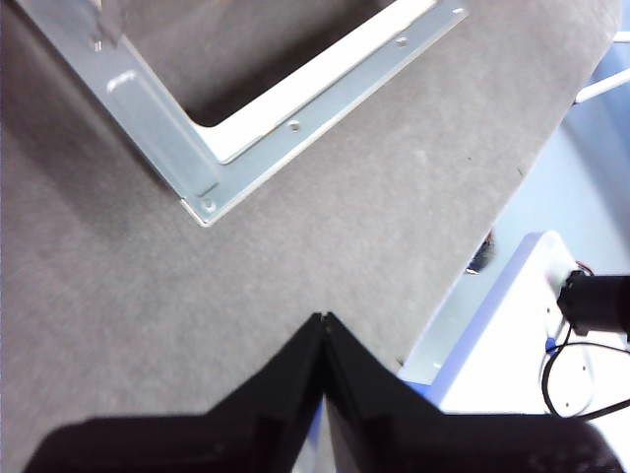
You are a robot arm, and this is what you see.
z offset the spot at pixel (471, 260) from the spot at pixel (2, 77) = 18.4 cm
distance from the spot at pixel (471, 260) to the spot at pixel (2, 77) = 37.2 cm
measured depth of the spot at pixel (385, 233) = 36.3 cm
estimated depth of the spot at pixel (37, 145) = 23.9 cm
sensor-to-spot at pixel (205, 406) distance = 27.7 cm
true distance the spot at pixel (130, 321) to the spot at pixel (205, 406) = 7.0 cm
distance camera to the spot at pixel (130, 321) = 25.7 cm
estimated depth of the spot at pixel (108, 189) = 25.6 cm
